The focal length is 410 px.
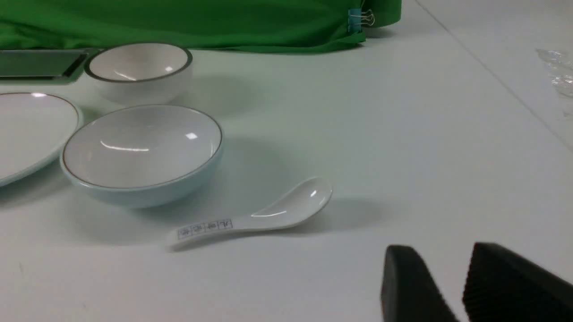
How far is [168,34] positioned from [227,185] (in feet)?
1.150

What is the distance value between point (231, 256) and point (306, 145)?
16.0 cm

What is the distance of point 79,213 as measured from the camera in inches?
13.20

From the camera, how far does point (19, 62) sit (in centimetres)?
56.0

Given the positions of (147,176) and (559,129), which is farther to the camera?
(559,129)

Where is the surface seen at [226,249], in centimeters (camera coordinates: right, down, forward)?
(-5.2, 6.2, 30.7)

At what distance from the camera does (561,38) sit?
2.252ft

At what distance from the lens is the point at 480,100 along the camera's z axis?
50.5 cm

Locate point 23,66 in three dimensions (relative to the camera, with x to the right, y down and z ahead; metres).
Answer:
(-0.366, -0.137, 0.550)

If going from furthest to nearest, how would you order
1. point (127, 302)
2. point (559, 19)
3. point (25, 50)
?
point (559, 19) > point (25, 50) > point (127, 302)

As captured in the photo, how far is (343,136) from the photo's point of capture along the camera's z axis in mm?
436

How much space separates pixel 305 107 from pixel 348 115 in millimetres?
53

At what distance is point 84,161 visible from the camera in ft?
1.144

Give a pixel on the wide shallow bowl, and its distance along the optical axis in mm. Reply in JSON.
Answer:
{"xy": [142, 153], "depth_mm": 403}

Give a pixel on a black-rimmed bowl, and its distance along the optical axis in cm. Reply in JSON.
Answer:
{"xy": [139, 72], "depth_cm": 47.9}

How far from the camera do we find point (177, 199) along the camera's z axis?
0.321 meters

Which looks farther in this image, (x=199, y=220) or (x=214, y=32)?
(x=214, y=32)

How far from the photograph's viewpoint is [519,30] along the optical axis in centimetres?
71.5

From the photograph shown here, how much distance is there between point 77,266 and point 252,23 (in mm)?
438

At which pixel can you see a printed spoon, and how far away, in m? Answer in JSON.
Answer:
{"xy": [255, 217], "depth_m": 0.322}
